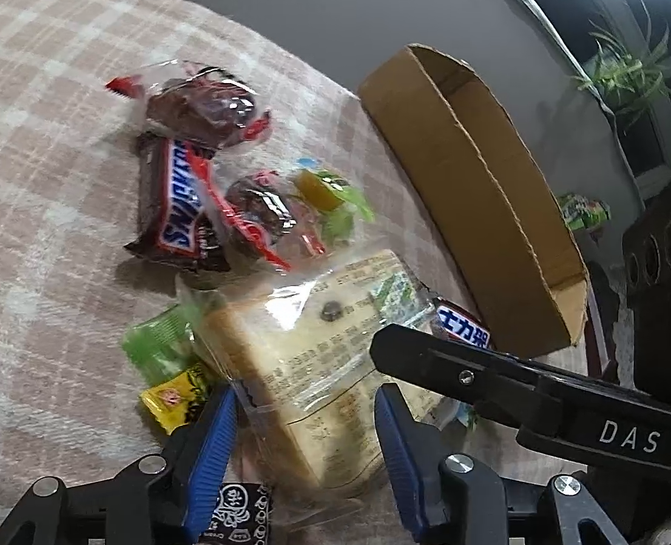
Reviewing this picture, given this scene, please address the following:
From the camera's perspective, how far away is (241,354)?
0.366 ft

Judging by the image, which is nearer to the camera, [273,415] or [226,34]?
[273,415]

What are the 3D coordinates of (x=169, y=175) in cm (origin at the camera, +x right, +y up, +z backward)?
(-6.5, 3.9, -13.4)

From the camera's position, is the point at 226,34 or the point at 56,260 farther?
the point at 226,34

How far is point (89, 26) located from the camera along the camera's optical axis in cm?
14.6

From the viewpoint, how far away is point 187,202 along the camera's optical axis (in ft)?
0.439

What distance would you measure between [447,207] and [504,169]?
16.2cm

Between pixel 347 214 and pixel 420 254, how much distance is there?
0.271ft

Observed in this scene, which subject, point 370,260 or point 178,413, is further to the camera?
point 370,260

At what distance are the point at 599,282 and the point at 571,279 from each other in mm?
865

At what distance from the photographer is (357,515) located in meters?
0.149

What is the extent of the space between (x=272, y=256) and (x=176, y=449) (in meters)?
0.069

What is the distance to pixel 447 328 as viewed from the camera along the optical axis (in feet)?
0.697

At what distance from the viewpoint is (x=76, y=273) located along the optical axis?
11.4cm

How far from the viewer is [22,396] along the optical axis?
85 mm

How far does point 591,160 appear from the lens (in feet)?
2.420

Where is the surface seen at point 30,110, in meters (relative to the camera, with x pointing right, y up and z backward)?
(-0.137, 0.078, -0.116)
